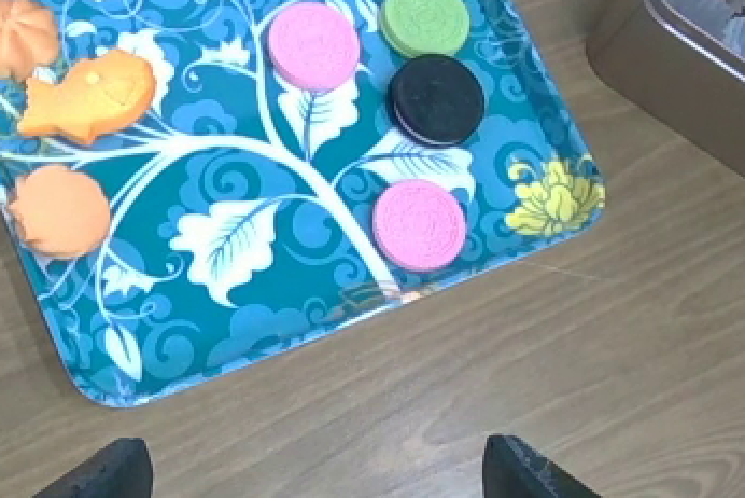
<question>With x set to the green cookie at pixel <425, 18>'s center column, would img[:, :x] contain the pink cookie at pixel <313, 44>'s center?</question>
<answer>yes</answer>
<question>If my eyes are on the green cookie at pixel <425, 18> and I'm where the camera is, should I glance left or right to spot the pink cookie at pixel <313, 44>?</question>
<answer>left</answer>
